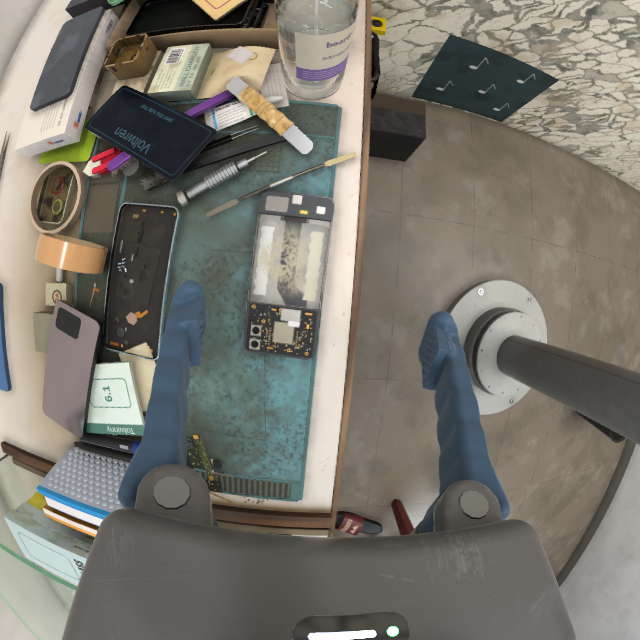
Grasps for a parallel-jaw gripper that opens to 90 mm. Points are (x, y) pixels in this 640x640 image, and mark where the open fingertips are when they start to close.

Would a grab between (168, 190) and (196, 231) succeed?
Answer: No

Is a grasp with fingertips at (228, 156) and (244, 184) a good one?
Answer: Yes

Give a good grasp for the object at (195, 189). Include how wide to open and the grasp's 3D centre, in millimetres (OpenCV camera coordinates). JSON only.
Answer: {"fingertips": [[212, 167], [232, 187]], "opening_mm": 33, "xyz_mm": [-100, -146, 290]}

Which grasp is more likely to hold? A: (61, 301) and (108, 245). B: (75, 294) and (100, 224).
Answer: B

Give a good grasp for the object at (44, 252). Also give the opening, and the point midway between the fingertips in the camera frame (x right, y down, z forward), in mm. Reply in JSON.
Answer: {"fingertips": [[65, 276], [76, 230]], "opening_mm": 49, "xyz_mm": [-252, -67, 246]}

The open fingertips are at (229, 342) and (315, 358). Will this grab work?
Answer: No

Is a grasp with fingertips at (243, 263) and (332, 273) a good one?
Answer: Yes

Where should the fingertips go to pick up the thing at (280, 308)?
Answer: [[241, 271], [331, 280]]

